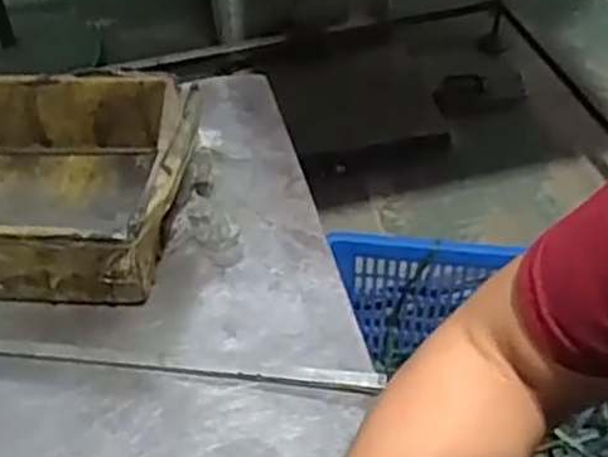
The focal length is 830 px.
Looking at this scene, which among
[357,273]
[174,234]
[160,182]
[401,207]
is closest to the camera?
[160,182]

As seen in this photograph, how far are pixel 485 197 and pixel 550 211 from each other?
0.394 ft

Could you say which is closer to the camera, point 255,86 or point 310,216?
point 310,216

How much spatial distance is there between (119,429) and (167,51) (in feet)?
4.781

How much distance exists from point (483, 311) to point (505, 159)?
50.09 inches

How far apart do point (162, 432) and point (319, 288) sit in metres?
0.152

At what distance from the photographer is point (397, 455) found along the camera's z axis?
375mm

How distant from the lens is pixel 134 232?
519mm

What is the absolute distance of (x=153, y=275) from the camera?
1.890 ft

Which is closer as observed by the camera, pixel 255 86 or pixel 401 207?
pixel 255 86

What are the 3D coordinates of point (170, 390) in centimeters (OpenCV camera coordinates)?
(-8.5, 10.4, 52.6)

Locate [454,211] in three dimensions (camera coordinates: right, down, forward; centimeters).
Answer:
(27.8, -3.1, 156.6)

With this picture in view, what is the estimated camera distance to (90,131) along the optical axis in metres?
0.673

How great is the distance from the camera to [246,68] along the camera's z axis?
178.4 cm

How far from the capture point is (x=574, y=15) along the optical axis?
6.059 feet

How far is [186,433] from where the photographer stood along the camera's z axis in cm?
50.7

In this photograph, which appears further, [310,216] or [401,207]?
[401,207]

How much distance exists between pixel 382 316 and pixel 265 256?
0.696 metres

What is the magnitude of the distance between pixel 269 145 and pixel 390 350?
0.723 metres

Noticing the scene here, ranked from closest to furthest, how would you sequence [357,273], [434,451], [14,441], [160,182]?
1. [434,451]
2. [14,441]
3. [160,182]
4. [357,273]

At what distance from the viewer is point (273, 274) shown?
0.597 m

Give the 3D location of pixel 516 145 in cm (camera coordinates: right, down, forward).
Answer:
(40.9, -15.9, 164.1)

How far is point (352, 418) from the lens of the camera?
1.703 ft
